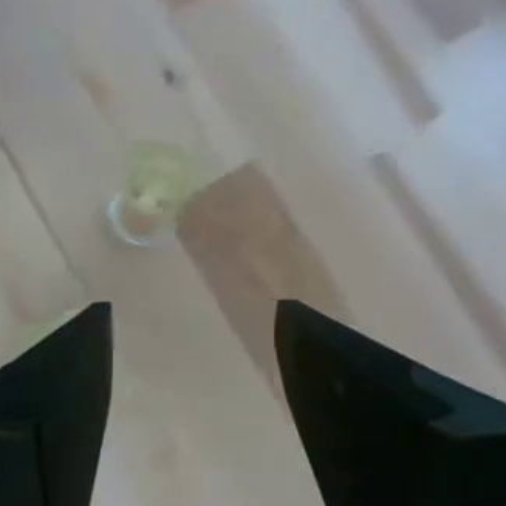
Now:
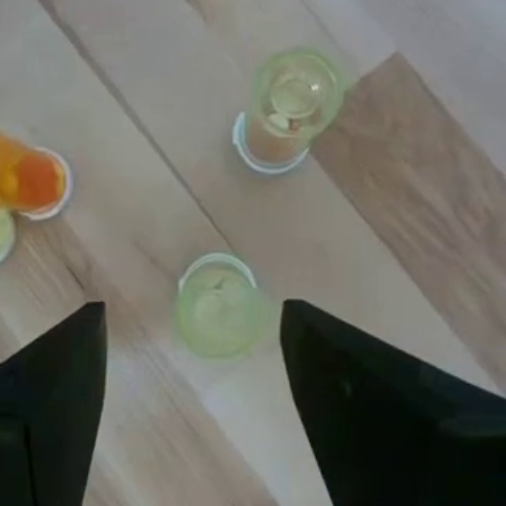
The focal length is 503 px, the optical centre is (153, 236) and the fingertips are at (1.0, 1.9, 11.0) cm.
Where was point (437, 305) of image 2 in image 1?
[268, 377]
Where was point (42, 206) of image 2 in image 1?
out of view
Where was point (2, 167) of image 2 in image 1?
out of view
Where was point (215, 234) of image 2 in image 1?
[84, 294]
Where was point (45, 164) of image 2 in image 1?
out of view
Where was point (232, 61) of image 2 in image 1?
[118, 143]
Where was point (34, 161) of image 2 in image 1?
out of view
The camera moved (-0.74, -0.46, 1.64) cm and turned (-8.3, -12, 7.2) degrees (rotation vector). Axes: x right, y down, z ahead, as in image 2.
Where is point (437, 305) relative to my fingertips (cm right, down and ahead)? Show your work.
Same point in image 1: (268, 377)
Lens distortion: small
Corrected for the turn = (268, 377) rotated by (8.3, 12, -7.2) degrees = (394, 286)
Parallax in x = 394 − 437 = -43 px
Pixels from centre = 394 − 153 = 241 px
Depth = (focal length × move right − pixels from centre × move ahead) ÷ parallax = (503 × (-0.74) − 241 × 1.64) ÷ (-43) = (-372.22 − 395.24) ÷ (-43) = -767.46 ÷ (-43) = 17.8 cm
Right of the camera = (x − centre x) × depth ÷ focal length = (437 − 153) × 17.8 ÷ 503 = 10.1 cm
Down from the camera = (y − centre y) × depth ÷ focal length = (305 − 236) × 17.8 ÷ 503 = 2.4 cm
Offset = (right, down, depth) − fingertips = (10.1, 2.4, 17.8) − (1.0, 1.9, 11.0) = (9.1, 0.5, 6.8) cm
Between the fingers? no
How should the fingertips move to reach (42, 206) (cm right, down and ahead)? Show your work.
Same point in image 1: out of view, so can't triangulate
Depth ≈ 18.2 cm
Right of the camera = (x − centre x) × depth ÷ focal length = (42 − 153) × 18.2 ÷ 503 = -4.0 cm
Down from the camera = (y − centre y) × depth ÷ focal length = (206 − 236) × 18.2 ÷ 503 = -1.1 cm
Offset = (right, down, depth) − fingertips = (-4.0, -1.1, 18.2) − (1.0, 1.9, 11.0) = (-5.0, -3.0, 7.2) cm
Between the fingers? no
